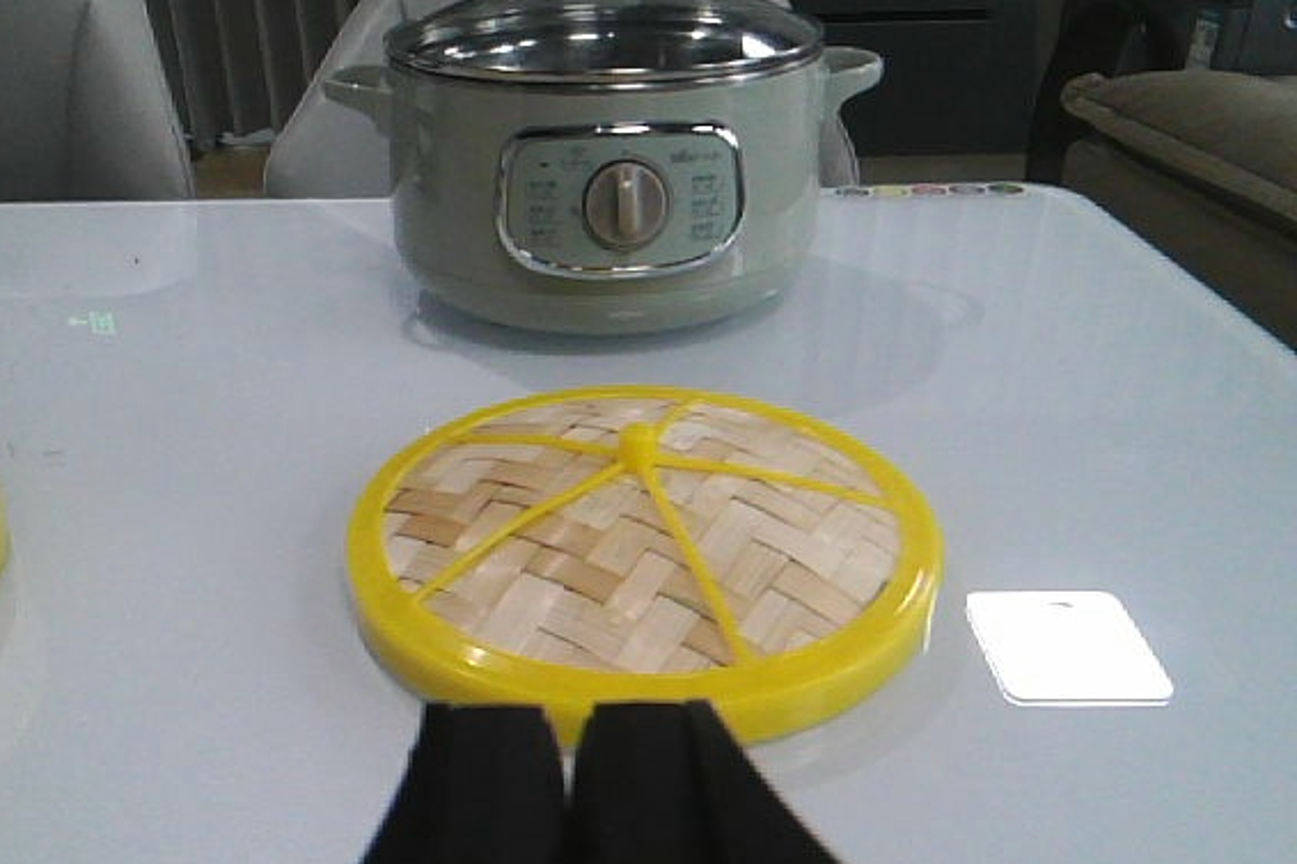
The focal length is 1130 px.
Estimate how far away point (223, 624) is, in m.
0.410
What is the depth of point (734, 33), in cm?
60.7
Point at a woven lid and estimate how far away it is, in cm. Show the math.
Position in the image: (567, 553)
Edge pixels: (351, 567), (940, 560)
Apparent size = √((940 − 351)² + (567 − 560)²) = 589 px
Real size ≈ 21.0 cm
Distance from the camera = focal length × real size / apparent size = 1130 × 21.0 / 589 = 40.3 cm
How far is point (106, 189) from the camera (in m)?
0.936
